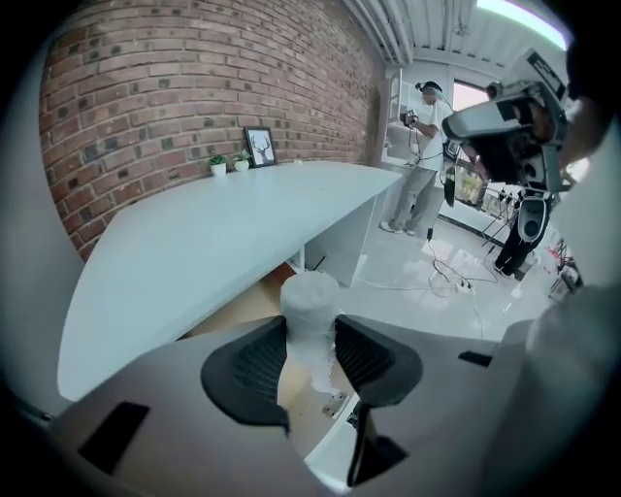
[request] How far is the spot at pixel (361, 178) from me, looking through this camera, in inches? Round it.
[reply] around 18 inches
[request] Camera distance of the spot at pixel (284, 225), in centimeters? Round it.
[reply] around 17 centimeters
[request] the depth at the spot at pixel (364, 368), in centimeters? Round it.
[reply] around 6 centimeters
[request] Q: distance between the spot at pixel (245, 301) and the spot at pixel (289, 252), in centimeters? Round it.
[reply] around 24 centimeters
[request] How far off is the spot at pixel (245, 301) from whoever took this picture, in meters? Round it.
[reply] around 0.31 meters
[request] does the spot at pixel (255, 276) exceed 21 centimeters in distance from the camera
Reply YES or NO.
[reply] NO
